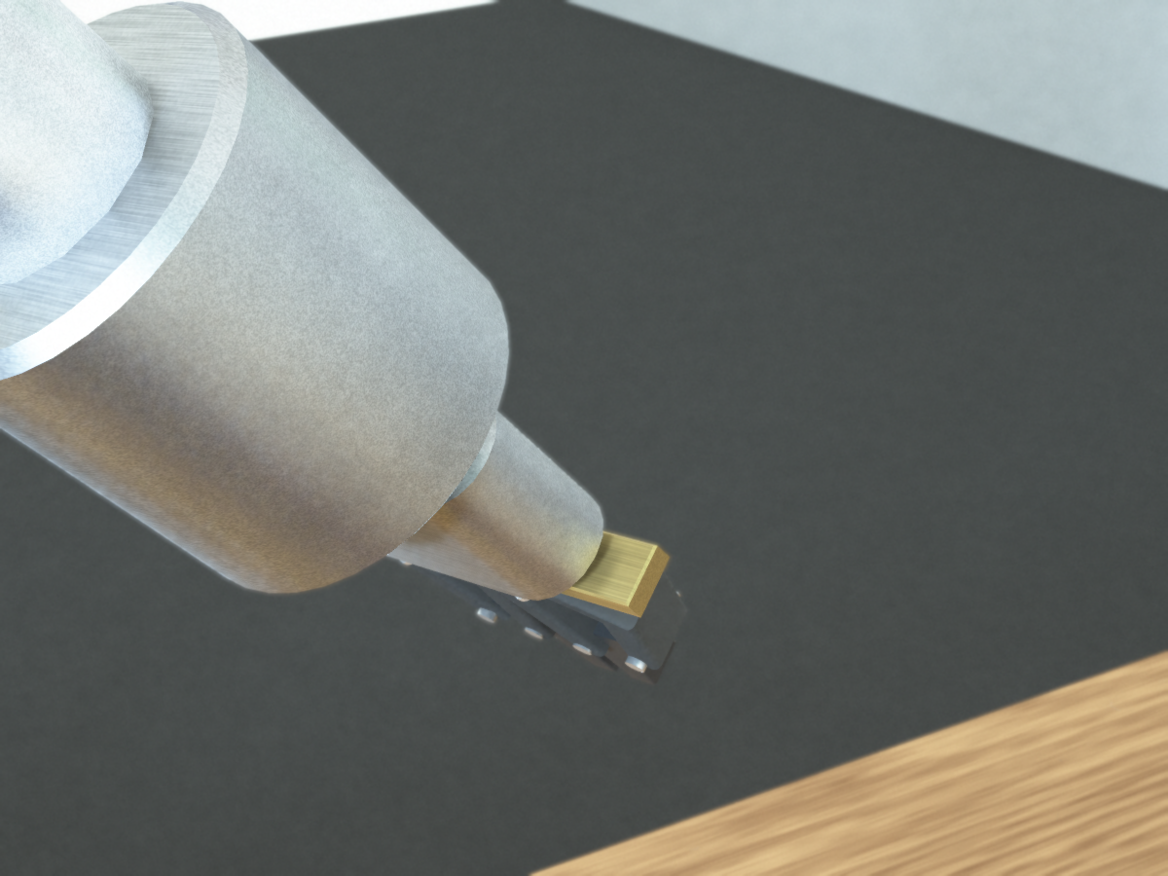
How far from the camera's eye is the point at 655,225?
3.484 m

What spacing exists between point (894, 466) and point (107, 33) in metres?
2.449

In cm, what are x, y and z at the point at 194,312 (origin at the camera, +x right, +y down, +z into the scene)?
(-5.7, -1.8, 26.4)

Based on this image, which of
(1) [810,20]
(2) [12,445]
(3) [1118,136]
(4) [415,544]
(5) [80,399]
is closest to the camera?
(5) [80,399]

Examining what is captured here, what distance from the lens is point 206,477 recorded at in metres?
0.286

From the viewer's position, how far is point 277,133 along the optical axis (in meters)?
0.273

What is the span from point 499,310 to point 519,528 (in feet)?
0.132

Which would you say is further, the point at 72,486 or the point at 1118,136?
the point at 1118,136

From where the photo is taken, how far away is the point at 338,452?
0.955 feet

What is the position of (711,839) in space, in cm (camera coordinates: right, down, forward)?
(6.3, 19.8, 88.5)

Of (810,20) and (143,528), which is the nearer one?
(143,528)

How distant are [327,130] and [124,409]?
0.057 metres

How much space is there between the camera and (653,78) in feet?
13.911

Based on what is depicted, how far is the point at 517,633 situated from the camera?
233.8 centimetres

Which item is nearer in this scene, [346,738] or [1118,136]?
[346,738]

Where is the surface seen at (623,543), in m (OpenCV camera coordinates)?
(0.008, 0.020, 0.347)

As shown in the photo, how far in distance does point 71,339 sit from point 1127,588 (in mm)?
2292

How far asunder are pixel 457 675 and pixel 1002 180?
6.226ft

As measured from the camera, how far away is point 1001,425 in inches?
109.42

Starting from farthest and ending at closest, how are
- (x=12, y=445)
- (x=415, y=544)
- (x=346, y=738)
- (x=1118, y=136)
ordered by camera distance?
(x=1118, y=136) → (x=12, y=445) → (x=346, y=738) → (x=415, y=544)

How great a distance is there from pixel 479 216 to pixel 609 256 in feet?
1.072

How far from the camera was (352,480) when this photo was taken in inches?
11.64

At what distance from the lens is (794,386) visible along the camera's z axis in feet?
9.525
